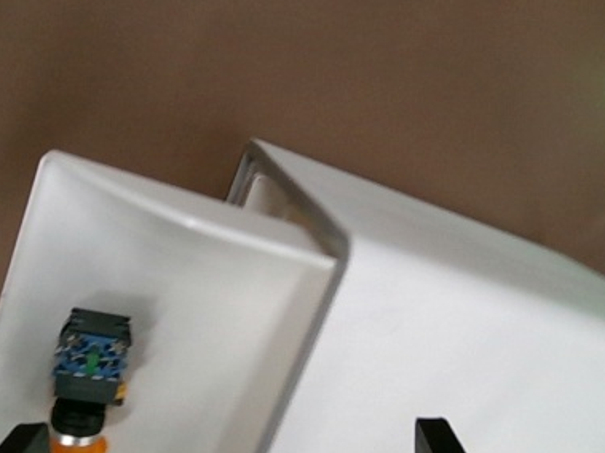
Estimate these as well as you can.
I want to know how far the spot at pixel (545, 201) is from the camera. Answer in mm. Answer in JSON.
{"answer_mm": 648}
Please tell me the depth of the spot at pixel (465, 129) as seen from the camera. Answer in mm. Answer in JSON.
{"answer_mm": 597}
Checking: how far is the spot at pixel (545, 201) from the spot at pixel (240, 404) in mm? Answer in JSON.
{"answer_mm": 421}
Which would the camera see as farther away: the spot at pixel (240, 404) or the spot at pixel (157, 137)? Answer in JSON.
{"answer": "spot at pixel (157, 137)"}
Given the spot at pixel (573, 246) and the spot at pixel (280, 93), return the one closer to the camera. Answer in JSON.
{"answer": "spot at pixel (280, 93)"}
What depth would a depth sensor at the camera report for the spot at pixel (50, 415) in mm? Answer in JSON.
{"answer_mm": 326}
